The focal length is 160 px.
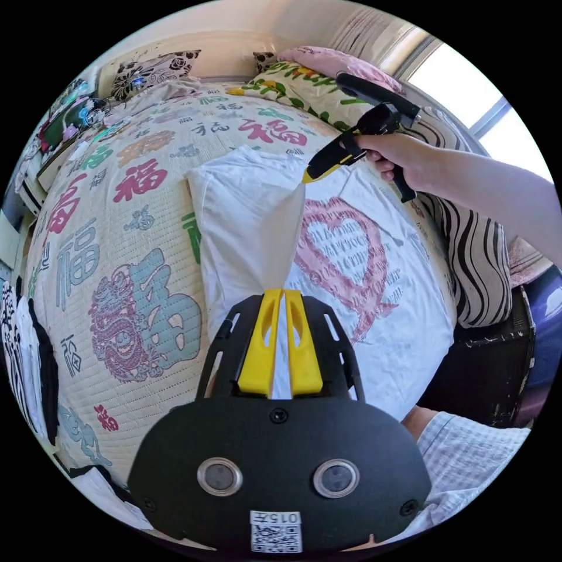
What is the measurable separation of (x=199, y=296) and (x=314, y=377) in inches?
8.04

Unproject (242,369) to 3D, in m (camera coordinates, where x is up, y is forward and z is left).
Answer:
(-0.037, 0.067, 0.019)

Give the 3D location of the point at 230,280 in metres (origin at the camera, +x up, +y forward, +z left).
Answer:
(0.009, 0.227, 0.077)

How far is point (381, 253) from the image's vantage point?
0.351m

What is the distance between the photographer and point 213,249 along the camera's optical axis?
229mm

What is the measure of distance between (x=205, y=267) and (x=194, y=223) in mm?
92

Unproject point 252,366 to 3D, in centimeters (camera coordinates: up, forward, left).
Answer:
(-3.6, 6.9, 1.5)

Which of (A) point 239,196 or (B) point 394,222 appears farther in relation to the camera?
(B) point 394,222

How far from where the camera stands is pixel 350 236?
1.077ft

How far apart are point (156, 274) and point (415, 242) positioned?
695 mm

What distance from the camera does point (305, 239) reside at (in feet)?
0.959

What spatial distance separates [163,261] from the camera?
0.696 feet

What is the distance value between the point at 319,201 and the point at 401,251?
274 millimetres

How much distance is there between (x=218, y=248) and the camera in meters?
0.233

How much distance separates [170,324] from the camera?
191mm

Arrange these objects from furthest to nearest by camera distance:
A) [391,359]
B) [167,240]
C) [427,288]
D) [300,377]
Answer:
[427,288] > [391,359] > [167,240] > [300,377]

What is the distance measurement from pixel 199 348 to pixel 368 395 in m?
0.291

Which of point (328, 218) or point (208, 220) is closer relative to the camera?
point (208, 220)

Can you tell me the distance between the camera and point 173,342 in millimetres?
185

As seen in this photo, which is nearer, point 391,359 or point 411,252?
point 391,359

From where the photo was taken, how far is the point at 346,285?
0.290 metres

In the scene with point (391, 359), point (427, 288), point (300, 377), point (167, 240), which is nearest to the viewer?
point (300, 377)

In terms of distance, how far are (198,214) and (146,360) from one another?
241 mm
